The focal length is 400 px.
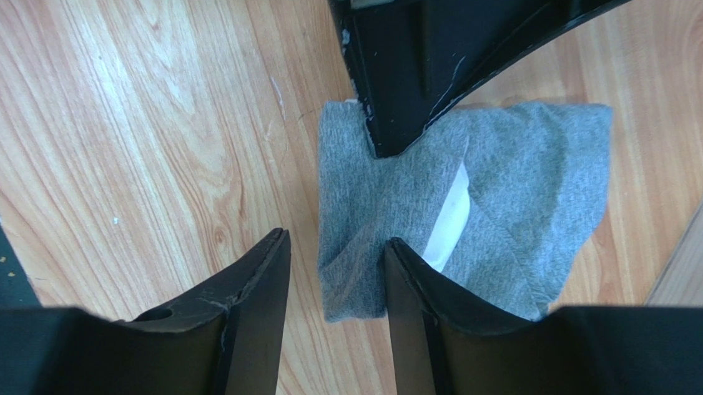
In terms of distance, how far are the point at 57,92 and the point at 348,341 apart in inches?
6.43

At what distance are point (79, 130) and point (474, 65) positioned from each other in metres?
0.15

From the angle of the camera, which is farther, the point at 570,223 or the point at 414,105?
the point at 570,223

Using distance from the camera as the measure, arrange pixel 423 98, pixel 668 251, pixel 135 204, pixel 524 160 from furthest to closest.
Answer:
pixel 668 251, pixel 524 160, pixel 135 204, pixel 423 98

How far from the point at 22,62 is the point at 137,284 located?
95mm

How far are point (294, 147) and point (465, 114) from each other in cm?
7.9

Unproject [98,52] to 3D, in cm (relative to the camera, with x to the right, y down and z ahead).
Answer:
(-9.8, -5.6, 15.1)

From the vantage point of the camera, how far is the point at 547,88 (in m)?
0.21

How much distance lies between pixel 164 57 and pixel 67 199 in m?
0.07

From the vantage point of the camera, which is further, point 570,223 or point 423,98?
point 570,223

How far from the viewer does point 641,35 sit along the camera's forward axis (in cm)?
21.8

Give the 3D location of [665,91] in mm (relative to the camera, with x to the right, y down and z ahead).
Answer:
(174, -59, 227)

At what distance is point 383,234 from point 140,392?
0.12 m

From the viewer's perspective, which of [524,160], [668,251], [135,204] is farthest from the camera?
[668,251]

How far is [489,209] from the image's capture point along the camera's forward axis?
0.625ft

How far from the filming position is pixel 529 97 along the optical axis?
8.05 inches

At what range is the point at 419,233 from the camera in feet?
0.53

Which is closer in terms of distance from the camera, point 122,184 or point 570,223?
point 122,184

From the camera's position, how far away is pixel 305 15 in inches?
6.70

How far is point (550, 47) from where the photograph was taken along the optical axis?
0.20 m

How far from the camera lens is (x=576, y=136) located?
191 millimetres

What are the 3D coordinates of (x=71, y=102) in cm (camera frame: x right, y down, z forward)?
(-10.8, -3.7, 15.1)

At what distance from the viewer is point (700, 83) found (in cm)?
23.3
